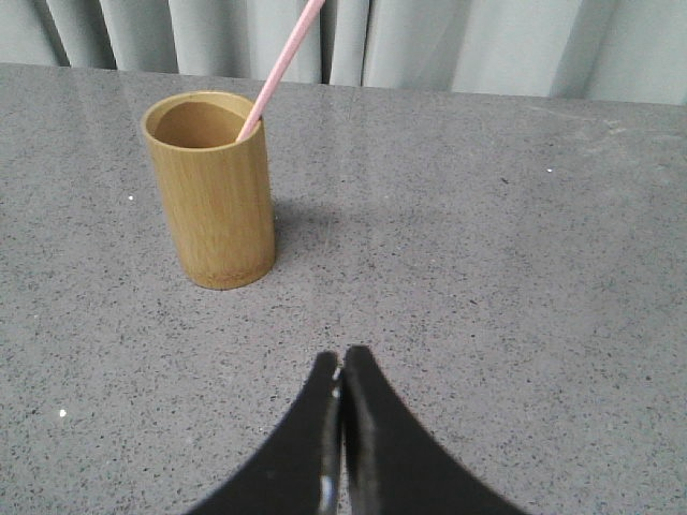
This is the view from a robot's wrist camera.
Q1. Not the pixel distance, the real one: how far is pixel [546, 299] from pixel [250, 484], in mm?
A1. I'd say 393 millimeters.

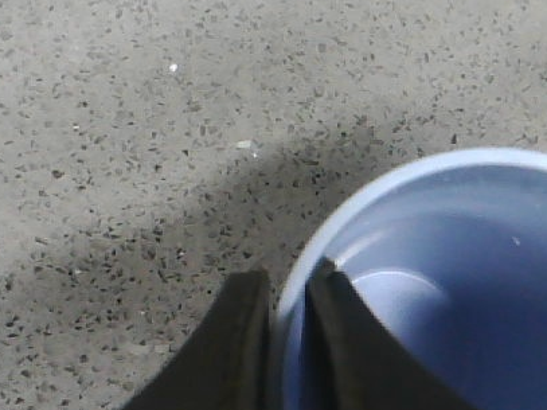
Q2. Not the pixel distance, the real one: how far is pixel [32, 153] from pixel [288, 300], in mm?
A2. I'd say 130 millimeters.

